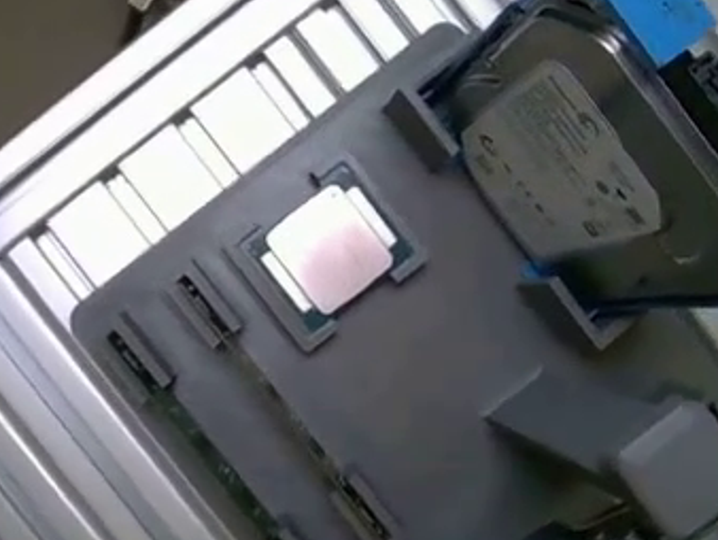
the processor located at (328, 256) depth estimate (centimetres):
34
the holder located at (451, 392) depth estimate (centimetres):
36
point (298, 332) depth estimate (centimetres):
34
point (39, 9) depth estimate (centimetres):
115
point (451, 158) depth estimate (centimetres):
35
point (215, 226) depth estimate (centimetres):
35
